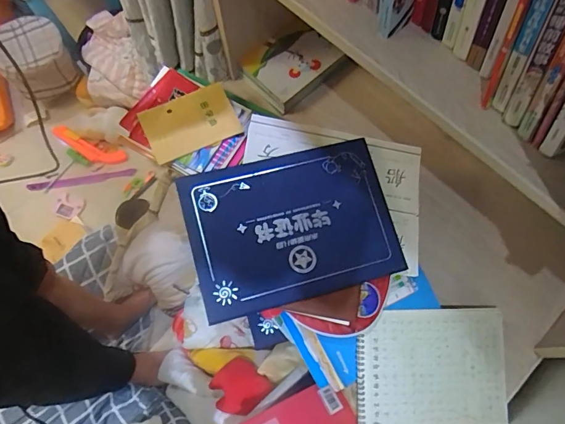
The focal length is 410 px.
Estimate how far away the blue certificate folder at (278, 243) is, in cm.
65.3
